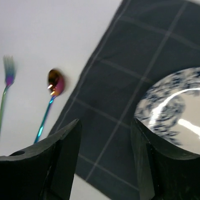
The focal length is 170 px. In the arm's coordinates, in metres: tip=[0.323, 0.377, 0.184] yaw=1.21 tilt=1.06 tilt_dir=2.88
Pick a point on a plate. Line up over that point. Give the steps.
Plate: pixel (194, 108)
Where the gripper would land: (124, 126)
Gap right in the picture ≈ 0.116 m
Gap up in the picture ≈ 0.027 m
Picture right, in the arm's axes = (cos(yaw), sin(yaw)) = (cos(1.21), sin(1.21)) = (0.353, 0.936)
Picture up, in the arm's axes = (-sin(yaw), cos(yaw)) = (-0.936, 0.353)
Move = gap right × picture right + gap up × picture up = 0.116 × (0.353, 0.936) + 0.027 × (-0.936, 0.353) = (0.016, 0.118) m
Target = tip + move = (0.323, 0.377) + (0.016, 0.118) = (0.339, 0.495) m
Length of the move = √(0.016² + 0.118²) = 0.119 m
Lined up before moving (within 0.02 m)? 0.119 ≥ 0.02, so no
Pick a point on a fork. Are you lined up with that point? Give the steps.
Fork: pixel (2, 106)
Where the gripper would land: (124, 126)
Gap right in the picture ≈ -0.260 m
Gap up in the picture ≈ 0.045 m
Picture right, in the arm's axes = (cos(yaw), sin(yaw)) = (cos(1.21), sin(1.21)) = (0.353, 0.936)
Picture up, in the arm's axes = (-sin(yaw), cos(yaw)) = (-0.936, 0.353)
Move = gap right × picture right + gap up × picture up = -0.260 × (0.353, 0.936) + 0.045 × (-0.936, 0.353) = (-0.134, -0.227) m
Target = tip + move = (0.323, 0.377) + (-0.134, -0.227) = (0.189, 0.150) m
Length of the move = √((-0.134)² + (-0.227)²) = 0.264 m
Lined up (within 0.02 m)? 0.264 ≥ 0.02, so no
